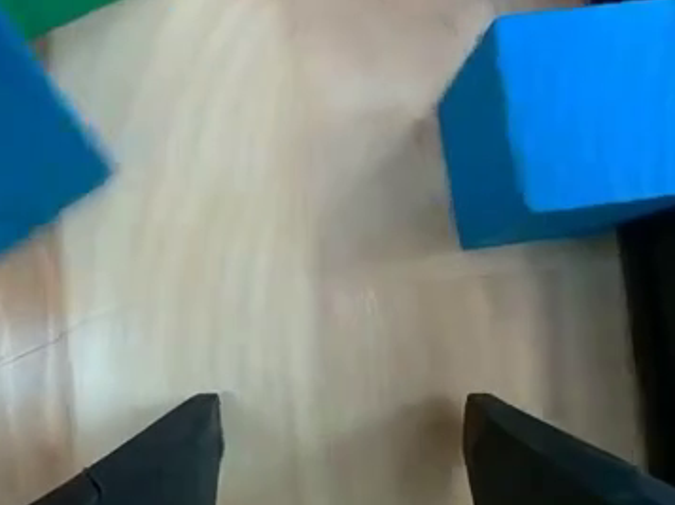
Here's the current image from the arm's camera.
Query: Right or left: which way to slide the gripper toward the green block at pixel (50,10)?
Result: left
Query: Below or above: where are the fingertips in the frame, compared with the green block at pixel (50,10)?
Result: below
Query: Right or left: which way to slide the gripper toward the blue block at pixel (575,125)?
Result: right
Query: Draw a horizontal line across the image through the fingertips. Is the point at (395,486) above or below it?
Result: below
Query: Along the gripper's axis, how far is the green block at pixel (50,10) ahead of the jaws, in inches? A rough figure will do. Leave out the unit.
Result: 1
